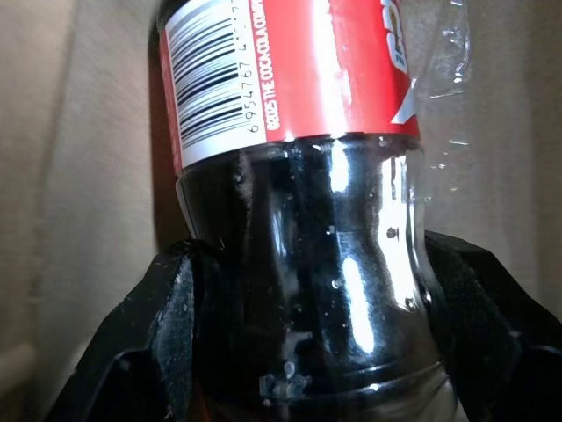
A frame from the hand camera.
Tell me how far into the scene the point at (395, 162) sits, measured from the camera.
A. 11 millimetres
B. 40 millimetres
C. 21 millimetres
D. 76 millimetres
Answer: D
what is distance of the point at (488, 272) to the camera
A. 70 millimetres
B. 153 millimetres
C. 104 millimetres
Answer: A
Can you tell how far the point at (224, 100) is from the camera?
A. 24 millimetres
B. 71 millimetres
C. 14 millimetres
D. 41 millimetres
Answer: B
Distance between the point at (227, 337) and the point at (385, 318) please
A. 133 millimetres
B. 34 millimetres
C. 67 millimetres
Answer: B
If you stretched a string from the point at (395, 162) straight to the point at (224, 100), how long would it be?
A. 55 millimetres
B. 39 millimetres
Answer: B
